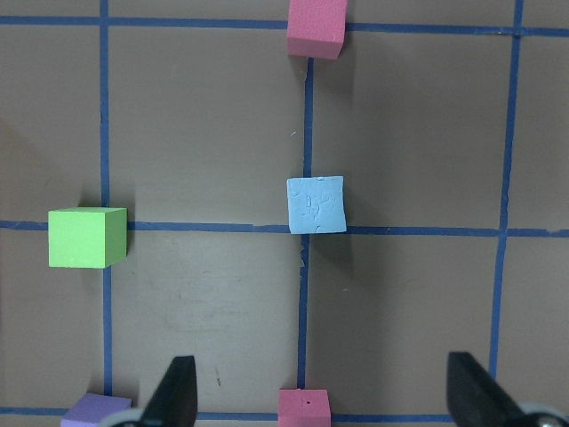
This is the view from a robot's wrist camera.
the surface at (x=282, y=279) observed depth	0.51 metres
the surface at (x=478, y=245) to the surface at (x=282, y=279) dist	0.24 metres
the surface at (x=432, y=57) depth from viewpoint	0.49 metres
